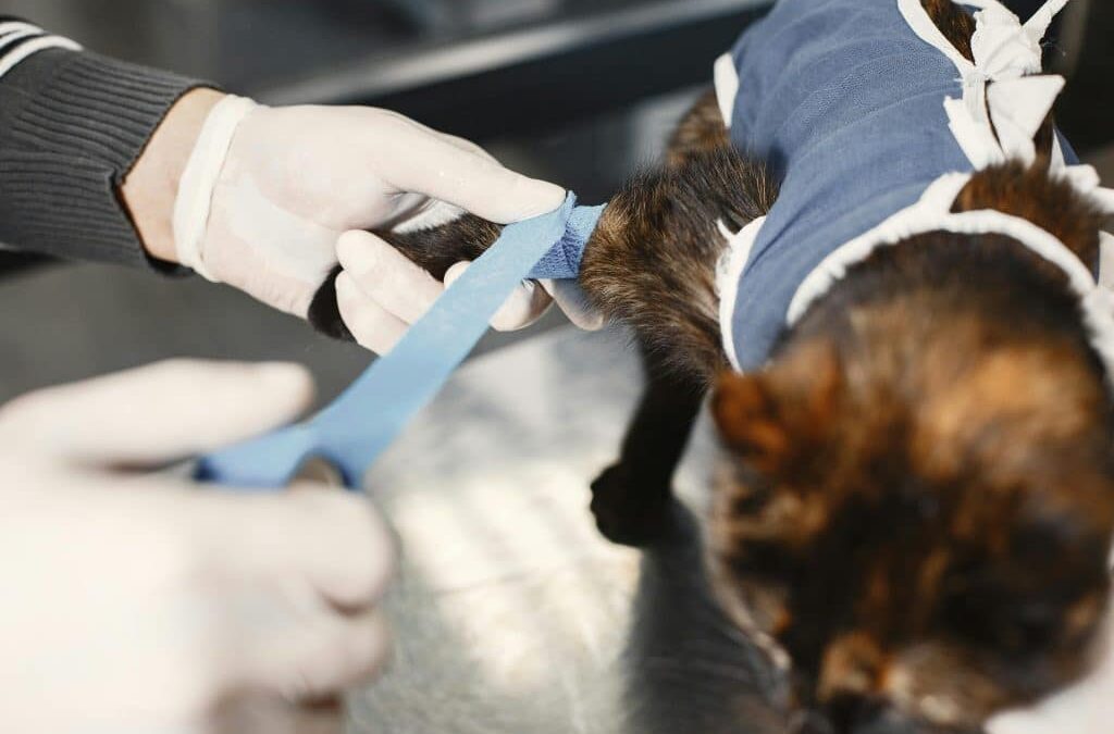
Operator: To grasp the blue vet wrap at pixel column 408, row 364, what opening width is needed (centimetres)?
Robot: 2.1 centimetres.
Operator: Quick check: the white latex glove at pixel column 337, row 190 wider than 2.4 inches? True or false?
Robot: True.
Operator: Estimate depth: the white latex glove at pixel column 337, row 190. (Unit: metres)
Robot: 0.790 metres.
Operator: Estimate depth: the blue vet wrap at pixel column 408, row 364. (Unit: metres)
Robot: 0.589 metres.
